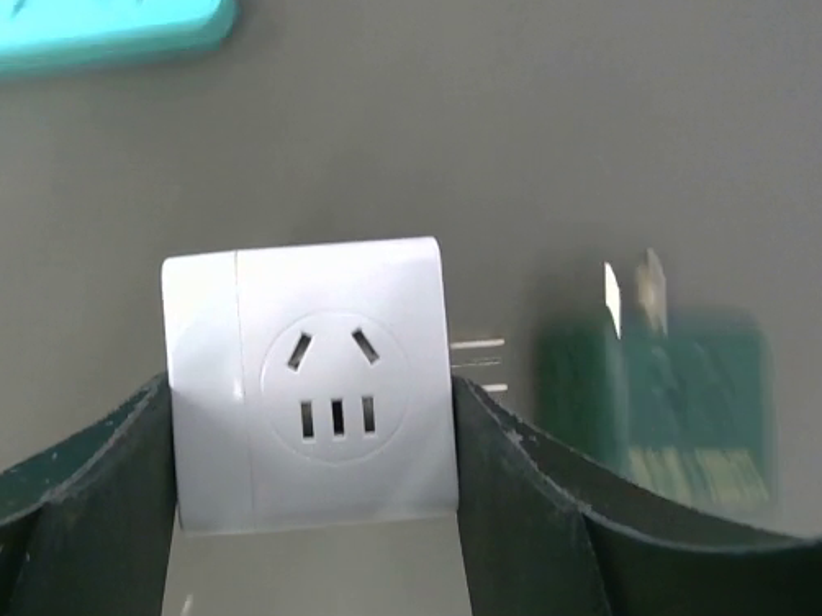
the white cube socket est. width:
5.7 cm
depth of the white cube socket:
13.0 cm
